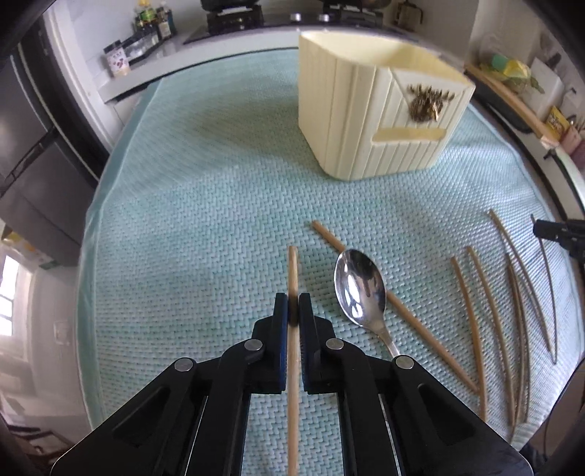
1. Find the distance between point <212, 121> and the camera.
It's roughly 27.5 centimeters from the lens.
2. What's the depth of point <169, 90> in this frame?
34.7 centimeters, roughly.
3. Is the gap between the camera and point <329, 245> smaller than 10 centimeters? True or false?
False
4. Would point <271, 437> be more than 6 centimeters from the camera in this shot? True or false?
True
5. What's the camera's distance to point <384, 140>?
Maybe 17.6 centimeters.
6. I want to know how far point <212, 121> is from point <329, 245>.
I'd say 24.2 centimeters.
